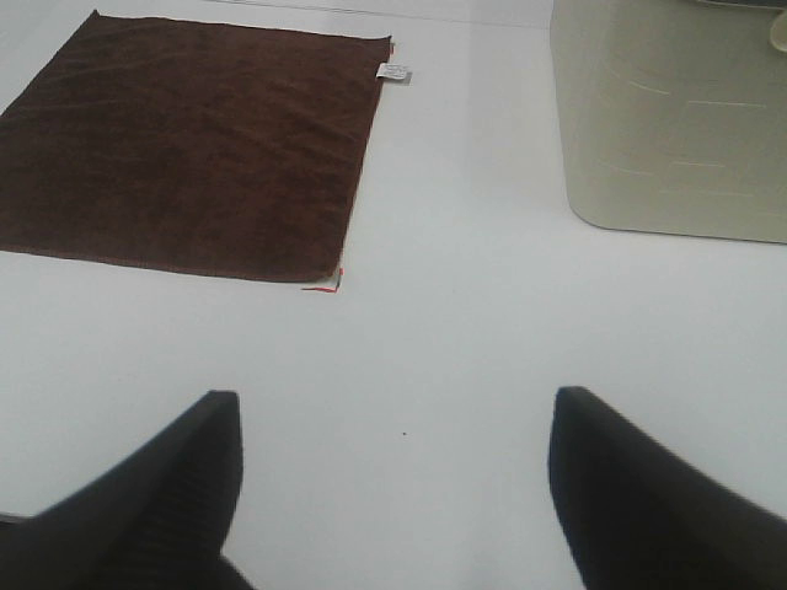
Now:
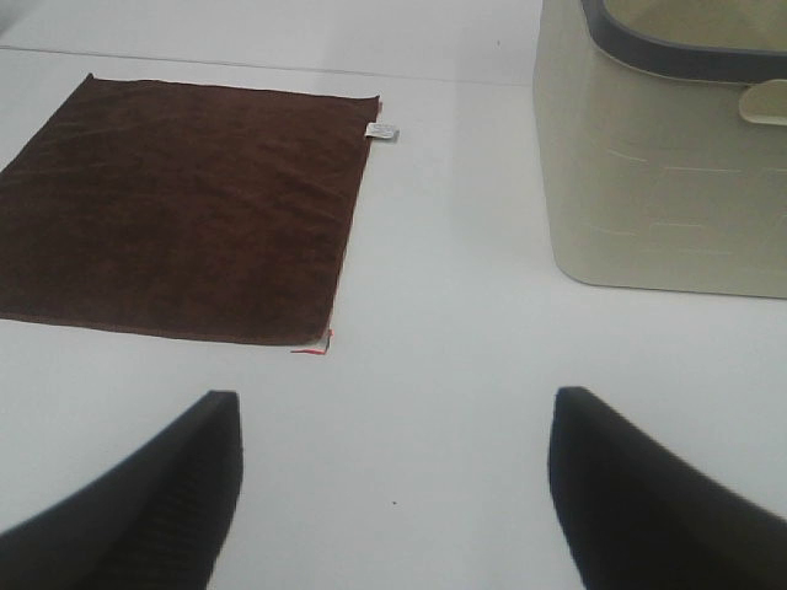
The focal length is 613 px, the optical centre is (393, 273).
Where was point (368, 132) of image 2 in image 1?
[380, 72]
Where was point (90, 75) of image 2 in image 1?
[95, 12]
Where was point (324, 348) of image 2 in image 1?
[334, 286]
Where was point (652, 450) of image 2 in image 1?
on the gripper
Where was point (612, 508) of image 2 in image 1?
on the gripper
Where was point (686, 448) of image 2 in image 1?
[698, 387]
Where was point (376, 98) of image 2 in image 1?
[388, 39]
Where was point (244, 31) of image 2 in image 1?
out of view
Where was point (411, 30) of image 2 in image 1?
out of view
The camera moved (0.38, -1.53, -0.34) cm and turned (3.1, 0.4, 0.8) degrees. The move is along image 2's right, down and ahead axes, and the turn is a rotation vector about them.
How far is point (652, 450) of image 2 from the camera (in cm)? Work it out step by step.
Match in image 1: it moves with the camera, so can't triangulate
Depth: about 9.3 cm
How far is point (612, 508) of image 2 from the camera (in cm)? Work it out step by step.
Match in image 1: it moves with the camera, so can't triangulate
Depth: about 9.3 cm
